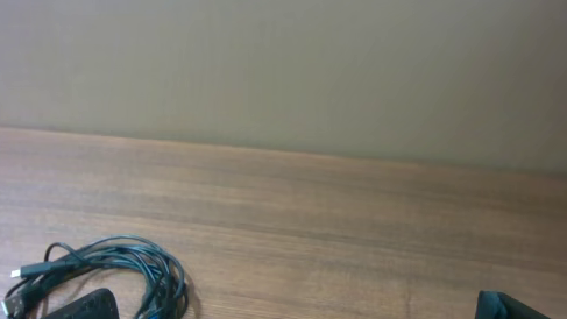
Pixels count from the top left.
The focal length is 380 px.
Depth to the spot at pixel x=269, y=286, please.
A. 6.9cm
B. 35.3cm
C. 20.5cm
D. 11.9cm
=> B
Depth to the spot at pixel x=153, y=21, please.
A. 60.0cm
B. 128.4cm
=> A
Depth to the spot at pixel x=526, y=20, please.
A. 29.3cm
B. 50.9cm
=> B
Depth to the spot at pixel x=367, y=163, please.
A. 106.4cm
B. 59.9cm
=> B
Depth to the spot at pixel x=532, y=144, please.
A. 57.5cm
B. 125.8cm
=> A
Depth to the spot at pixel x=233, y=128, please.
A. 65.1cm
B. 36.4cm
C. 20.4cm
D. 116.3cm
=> A
